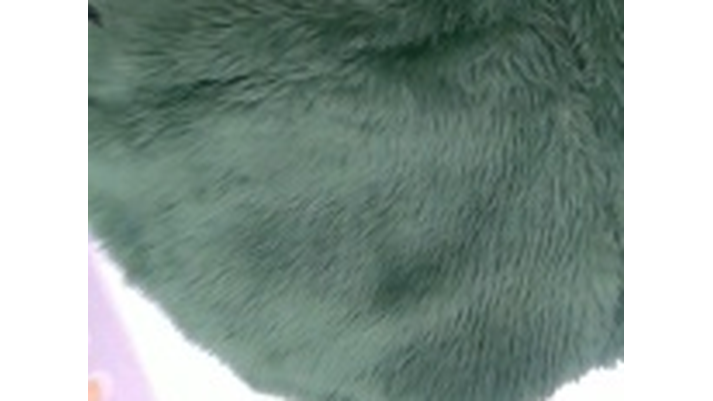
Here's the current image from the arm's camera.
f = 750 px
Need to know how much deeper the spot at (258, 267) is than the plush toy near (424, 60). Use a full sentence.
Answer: The spot at (258, 267) sits deeper in the scene than the plush toy near (424, 60), by 2.7 centimeters.
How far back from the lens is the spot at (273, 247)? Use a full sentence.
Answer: By my estimate, the spot at (273, 247) is 12.5 centimeters from the camera.
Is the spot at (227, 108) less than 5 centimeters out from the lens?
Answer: Nope.
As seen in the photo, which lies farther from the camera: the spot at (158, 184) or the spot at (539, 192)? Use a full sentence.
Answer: Of the spot at (158, 184) and the spot at (539, 192), the one with the larger depth is the spot at (158, 184).
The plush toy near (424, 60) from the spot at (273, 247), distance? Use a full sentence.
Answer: A straight line from the plush toy near (424, 60) to the spot at (273, 247) would be 4.2 centimeters long.
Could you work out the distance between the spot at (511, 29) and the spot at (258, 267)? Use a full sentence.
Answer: The spot at (511, 29) and the spot at (258, 267) sit about 5.8 centimeters from each other.
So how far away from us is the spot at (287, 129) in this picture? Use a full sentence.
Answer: Relative to the camera, the spot at (287, 129) sits at a depth of 11.3 centimeters.
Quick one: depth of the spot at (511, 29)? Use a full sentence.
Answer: The spot at (511, 29) has a depth from the camera of 9.7 centimeters.
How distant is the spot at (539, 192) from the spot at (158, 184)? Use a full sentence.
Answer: The distance separating the spot at (158, 184) and the spot at (539, 192) is roughly 6.1 centimeters.
